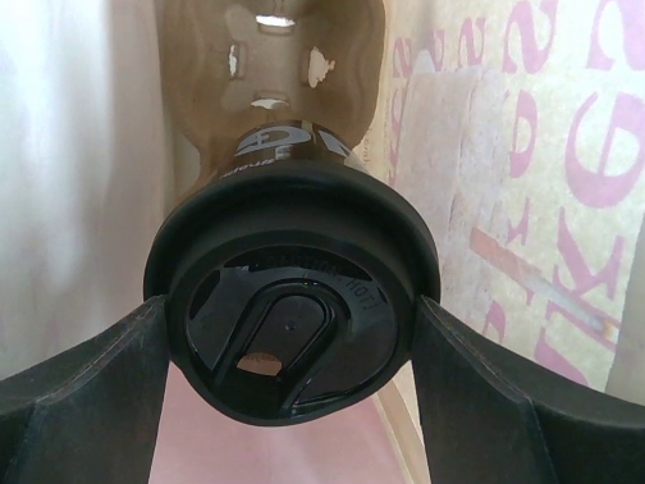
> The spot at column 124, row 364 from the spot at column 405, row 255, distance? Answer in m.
roughly 0.08 metres
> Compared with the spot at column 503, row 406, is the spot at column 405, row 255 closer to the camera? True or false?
false
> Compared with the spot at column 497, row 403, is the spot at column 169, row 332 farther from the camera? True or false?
true
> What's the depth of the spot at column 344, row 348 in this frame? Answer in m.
roughly 0.14 metres
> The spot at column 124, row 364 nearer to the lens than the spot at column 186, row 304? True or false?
true
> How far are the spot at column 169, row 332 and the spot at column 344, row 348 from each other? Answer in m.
roughly 0.05 metres
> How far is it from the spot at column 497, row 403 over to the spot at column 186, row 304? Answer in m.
roughly 0.08 metres
